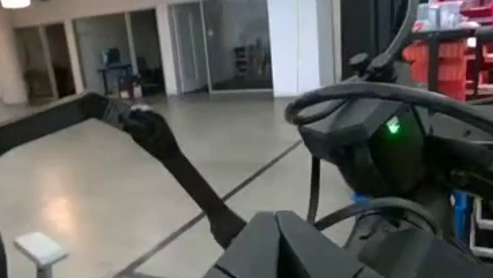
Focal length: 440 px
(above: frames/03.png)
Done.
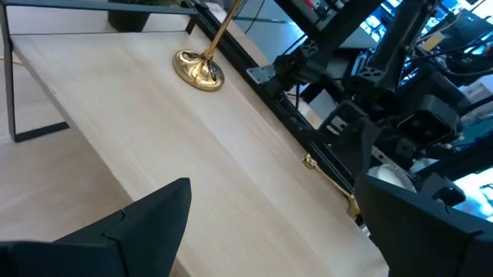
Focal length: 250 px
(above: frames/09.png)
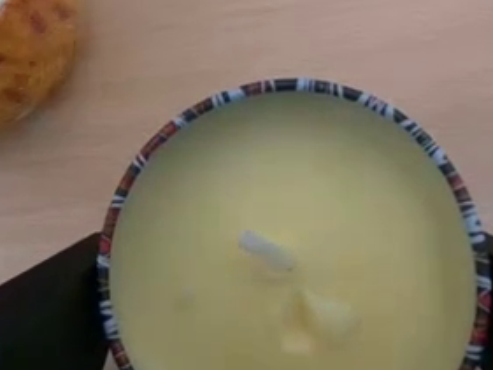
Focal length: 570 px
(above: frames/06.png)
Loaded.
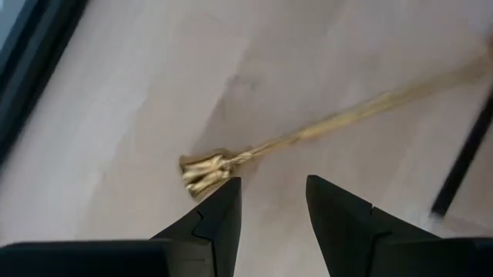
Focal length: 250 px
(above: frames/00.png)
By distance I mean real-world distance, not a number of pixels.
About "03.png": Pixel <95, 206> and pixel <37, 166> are 1.68 m apart.
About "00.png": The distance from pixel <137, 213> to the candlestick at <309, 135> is 0.14 m.
